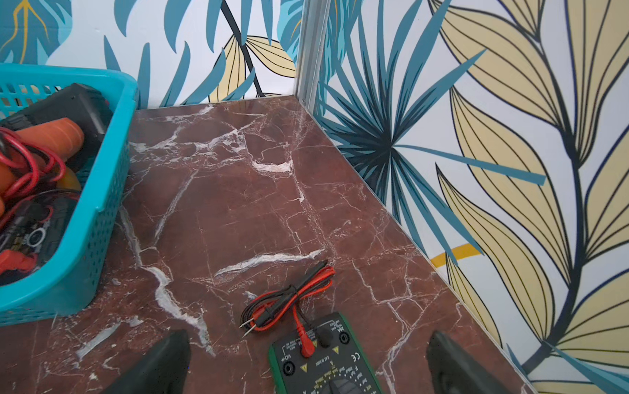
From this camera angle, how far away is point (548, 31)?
224 millimetres

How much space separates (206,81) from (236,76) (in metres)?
0.06

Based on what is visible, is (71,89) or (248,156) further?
(248,156)

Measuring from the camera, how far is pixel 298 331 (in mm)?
214

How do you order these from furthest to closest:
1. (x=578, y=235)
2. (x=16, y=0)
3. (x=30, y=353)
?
(x=16, y=0), (x=578, y=235), (x=30, y=353)

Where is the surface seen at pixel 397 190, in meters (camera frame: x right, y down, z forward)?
(0.138, -0.010, 0.425)

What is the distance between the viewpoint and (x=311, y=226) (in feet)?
1.09

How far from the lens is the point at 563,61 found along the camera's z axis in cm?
22.1

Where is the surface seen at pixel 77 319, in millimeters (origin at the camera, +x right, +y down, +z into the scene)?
(-217, 104, 214)

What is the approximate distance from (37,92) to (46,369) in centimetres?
27.5

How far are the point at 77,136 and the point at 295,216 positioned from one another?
250 millimetres

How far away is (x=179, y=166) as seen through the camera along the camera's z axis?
0.35 m

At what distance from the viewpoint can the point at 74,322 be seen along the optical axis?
8.33 inches

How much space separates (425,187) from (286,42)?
0.38m

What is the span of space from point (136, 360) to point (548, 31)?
444 millimetres

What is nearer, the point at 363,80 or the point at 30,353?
the point at 30,353

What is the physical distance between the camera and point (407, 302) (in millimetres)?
293

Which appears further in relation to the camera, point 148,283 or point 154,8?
point 154,8

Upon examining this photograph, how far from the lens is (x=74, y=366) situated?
19.3 cm

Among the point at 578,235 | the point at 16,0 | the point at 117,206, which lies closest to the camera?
the point at 578,235

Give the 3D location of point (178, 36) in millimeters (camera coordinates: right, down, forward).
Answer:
(-230, -251, 411)

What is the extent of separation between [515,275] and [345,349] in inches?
8.71

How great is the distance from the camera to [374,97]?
0.42 metres
